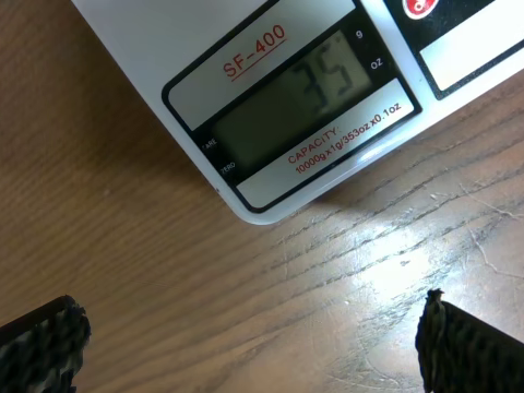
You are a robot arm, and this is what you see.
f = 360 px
Operator: Need to know how long the display at pixel column 325, row 80 is before moving on. [inches] Use a full sentence.
Robot: The true length of the display at pixel column 325, row 80, not its pixel size, is 2.0 inches.
Operator: width of the display at pixel column 325, row 80? [inches] Use a full sentence.
Robot: From the image, the width of the display at pixel column 325, row 80 is estimated at 0.7 inches.
Operator: I'd like to know the distance between the scale at pixel column 289, row 86 and the display at pixel column 325, row 80. [inches] Use a full sentence.
Robot: The actual distance between the scale at pixel column 289, row 86 and the display at pixel column 325, row 80 is close to 0.5 inches.
Operator: Find the distance between the display at pixel column 325, row 80 and the camera. [inches] Use a full sentence.
Robot: The display at pixel column 325, row 80 appears at a camera distance of 4.5 inches.
